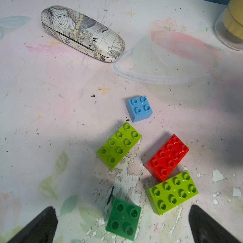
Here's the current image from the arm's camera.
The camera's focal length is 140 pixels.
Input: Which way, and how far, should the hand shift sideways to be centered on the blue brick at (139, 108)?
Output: Around 1.1 inches to the right.
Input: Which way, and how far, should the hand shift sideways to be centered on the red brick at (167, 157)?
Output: Around 2.6 inches to the right.
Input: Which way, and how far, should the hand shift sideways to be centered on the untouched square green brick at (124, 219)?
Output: Around 0.1 inches to the right.
